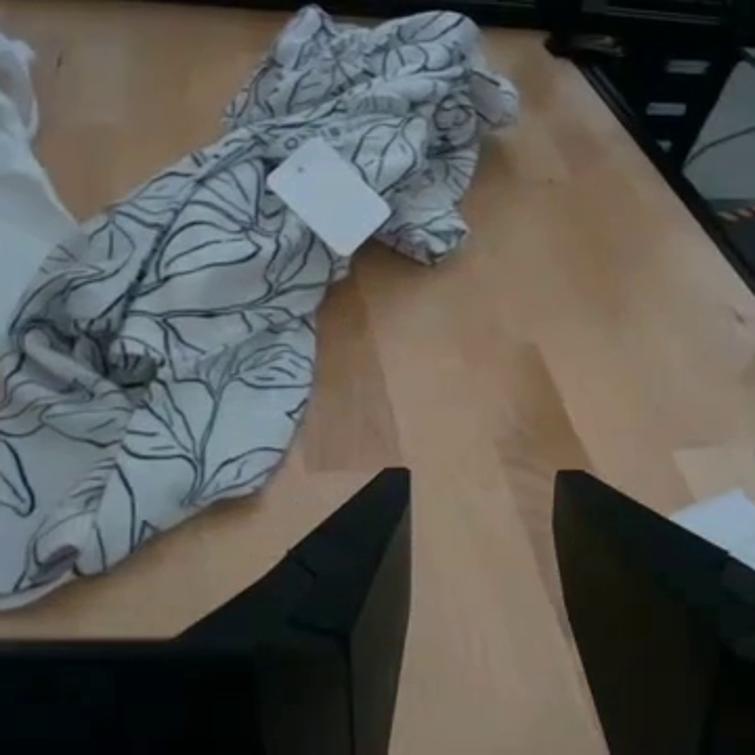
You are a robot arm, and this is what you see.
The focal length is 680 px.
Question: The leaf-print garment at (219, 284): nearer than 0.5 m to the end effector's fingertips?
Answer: Yes.

